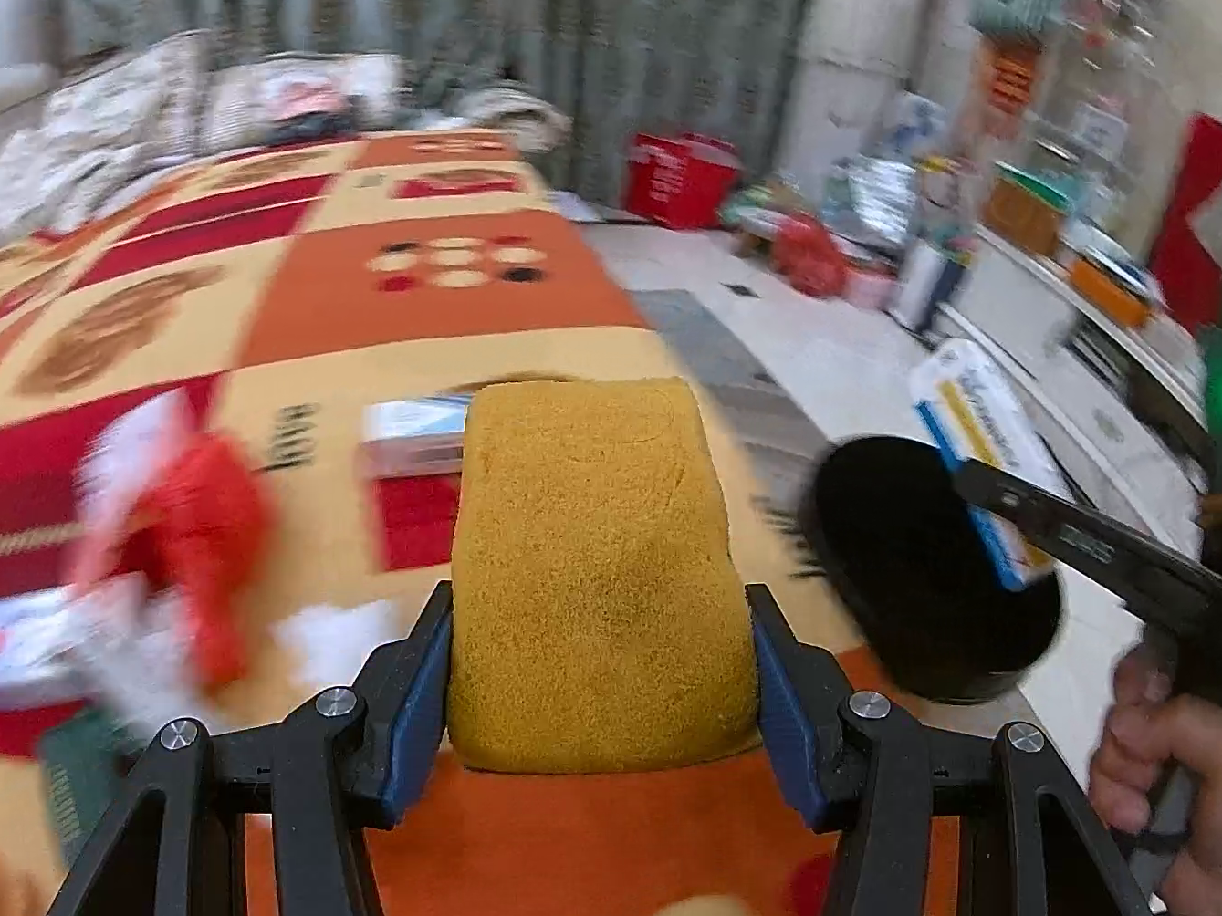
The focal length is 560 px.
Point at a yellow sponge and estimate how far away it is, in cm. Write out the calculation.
Location: (597, 567)
Edge pixels: (451, 575), (738, 575)
Size in pixels = 738 - 451 = 287 px
True size ≈ 5.8 cm
Depth = focal length · true size / size in pixels = 560 · 5.8 / 287 = 11.3 cm
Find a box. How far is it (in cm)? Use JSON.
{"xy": [985, 451], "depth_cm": 22.0}
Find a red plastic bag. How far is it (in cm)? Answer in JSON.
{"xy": [199, 523], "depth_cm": 17.8}
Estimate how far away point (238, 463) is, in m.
0.208
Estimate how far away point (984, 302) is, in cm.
143.0
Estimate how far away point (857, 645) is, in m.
0.225
